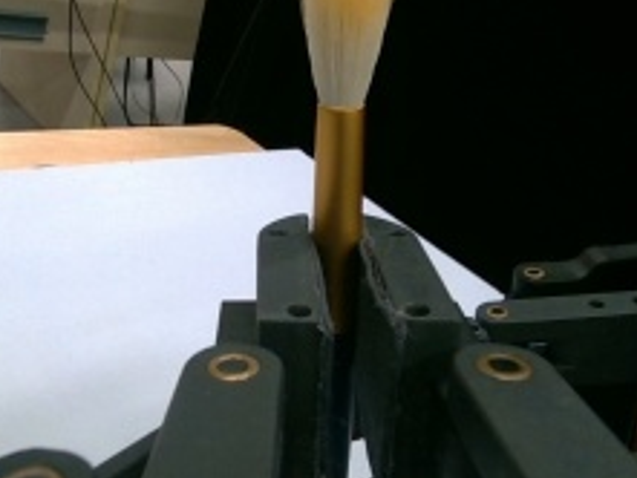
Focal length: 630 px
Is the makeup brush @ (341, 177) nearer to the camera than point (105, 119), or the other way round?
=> The makeup brush @ (341, 177).
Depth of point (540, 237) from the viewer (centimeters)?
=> Roughly 116 cm.
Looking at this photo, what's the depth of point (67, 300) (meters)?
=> Roughly 0.33 m.
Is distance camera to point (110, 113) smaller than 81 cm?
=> Nope.
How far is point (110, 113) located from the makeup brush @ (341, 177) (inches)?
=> Roughly 70 in.
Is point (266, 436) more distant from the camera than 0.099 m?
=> Nope.
